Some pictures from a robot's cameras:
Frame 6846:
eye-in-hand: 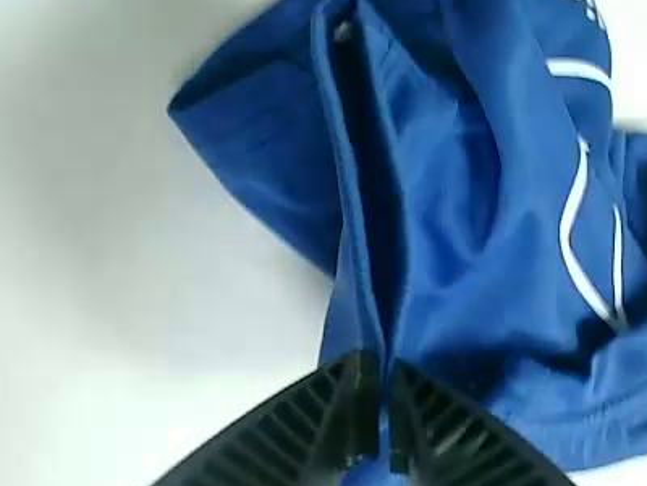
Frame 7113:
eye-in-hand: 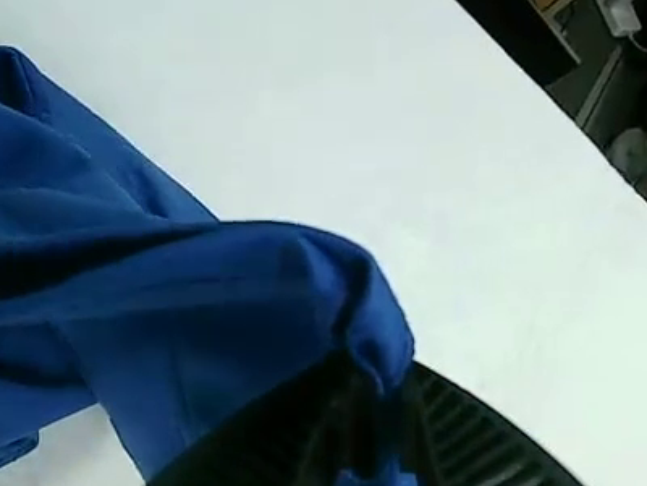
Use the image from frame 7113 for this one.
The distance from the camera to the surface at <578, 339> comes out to 353 millimetres.
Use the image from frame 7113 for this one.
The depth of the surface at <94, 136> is 254 millimetres.
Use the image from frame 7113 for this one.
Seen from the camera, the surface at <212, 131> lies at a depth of 306 millimetres.
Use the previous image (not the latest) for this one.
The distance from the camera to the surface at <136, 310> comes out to 235 millimetres.
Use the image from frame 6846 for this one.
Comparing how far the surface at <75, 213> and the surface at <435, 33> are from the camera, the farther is the surface at <75, 213>.
